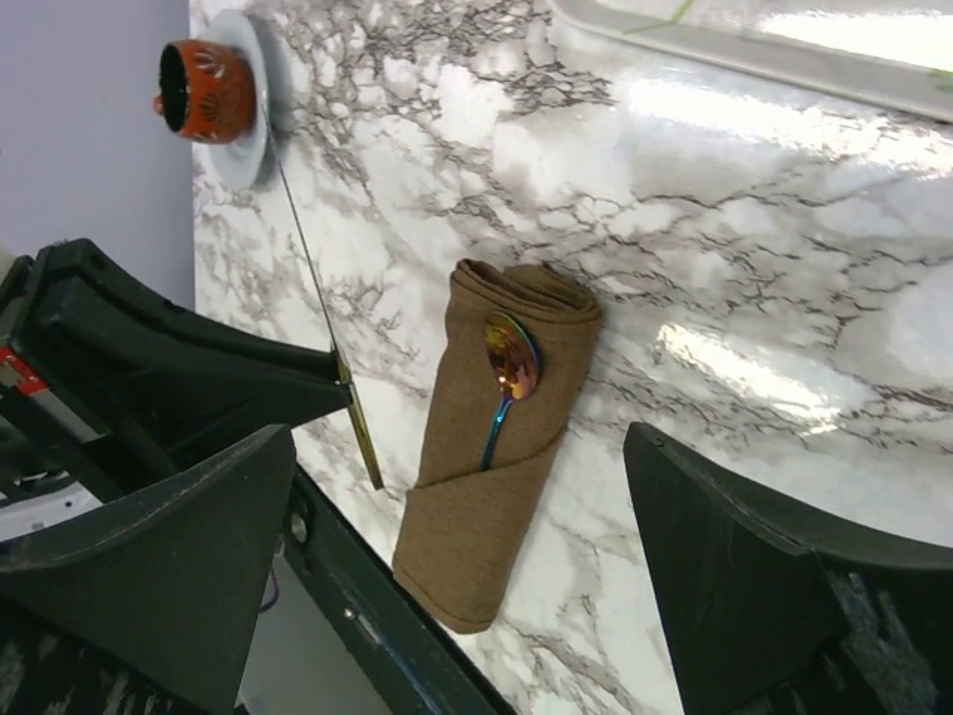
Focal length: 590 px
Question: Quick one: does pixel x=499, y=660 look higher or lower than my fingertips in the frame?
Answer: lower

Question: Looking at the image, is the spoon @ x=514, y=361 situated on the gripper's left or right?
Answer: right

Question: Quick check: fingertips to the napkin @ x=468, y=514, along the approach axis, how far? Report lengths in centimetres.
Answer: 7.3 centimetres

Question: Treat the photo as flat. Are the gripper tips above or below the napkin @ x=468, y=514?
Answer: above

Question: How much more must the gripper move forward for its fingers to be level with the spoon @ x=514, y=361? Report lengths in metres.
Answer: 0.108 metres

